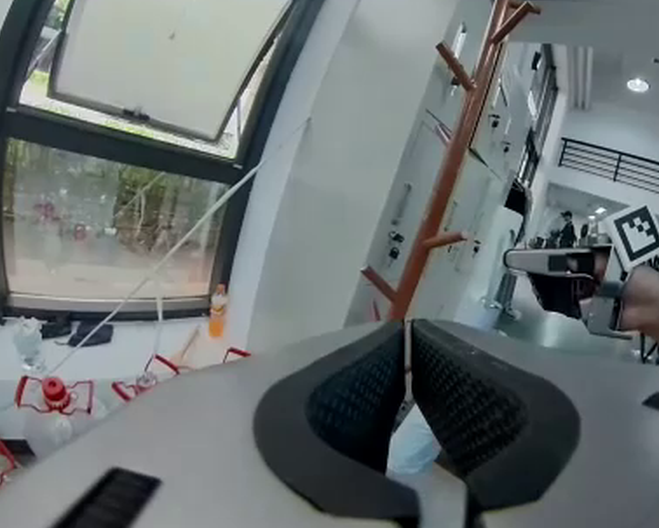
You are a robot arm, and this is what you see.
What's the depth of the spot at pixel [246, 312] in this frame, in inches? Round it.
44 in.
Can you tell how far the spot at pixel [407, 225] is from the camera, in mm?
674 mm.
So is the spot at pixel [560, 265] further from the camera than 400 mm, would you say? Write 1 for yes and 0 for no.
0
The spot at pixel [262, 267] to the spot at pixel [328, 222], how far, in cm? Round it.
40 cm.
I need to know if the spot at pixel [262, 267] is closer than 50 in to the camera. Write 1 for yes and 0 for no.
1
